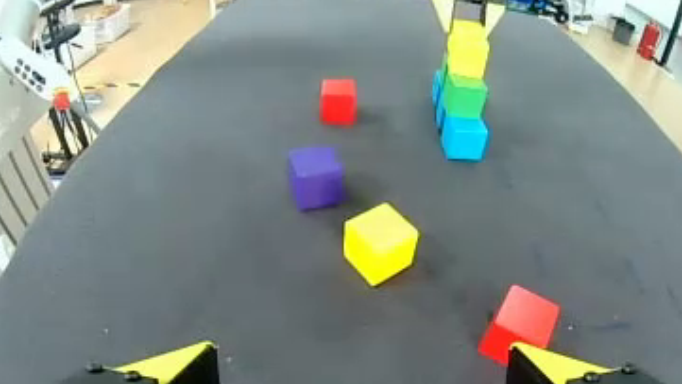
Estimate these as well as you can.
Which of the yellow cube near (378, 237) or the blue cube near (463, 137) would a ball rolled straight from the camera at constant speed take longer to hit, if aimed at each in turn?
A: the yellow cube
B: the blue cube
B
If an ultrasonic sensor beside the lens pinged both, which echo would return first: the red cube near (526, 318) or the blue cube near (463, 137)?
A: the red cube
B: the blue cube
A
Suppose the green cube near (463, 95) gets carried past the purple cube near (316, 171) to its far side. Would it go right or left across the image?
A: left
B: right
A
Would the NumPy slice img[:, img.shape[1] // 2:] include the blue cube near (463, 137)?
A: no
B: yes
B
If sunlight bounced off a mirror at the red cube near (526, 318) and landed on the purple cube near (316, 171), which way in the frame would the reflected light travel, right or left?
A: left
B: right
A
